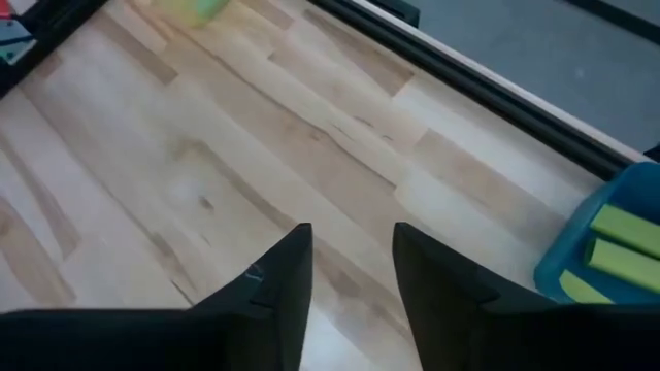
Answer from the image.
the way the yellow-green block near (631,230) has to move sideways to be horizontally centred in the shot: left.
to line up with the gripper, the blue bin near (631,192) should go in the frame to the left.
